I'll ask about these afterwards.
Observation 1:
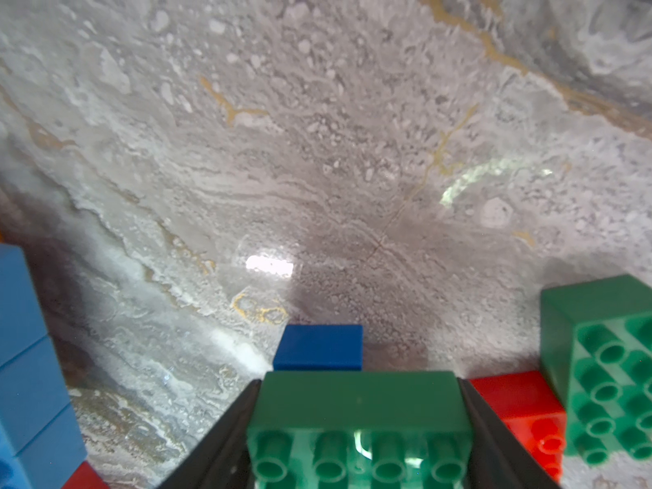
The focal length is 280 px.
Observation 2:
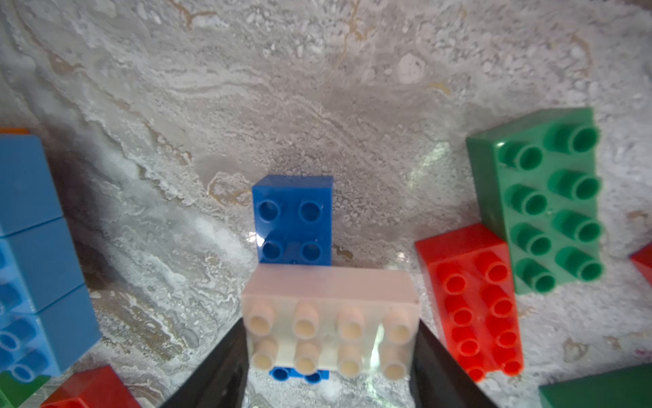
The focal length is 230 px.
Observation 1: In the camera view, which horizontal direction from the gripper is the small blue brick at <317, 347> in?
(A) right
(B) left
(B) left
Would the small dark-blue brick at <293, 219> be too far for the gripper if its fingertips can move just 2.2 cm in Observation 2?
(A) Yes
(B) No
(A) Yes
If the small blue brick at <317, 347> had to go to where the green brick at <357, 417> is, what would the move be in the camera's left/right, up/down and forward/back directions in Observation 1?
right: 1.5 cm; down: 1.0 cm; back: 2.4 cm
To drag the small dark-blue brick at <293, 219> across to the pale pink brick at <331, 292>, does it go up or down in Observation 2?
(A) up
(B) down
(B) down
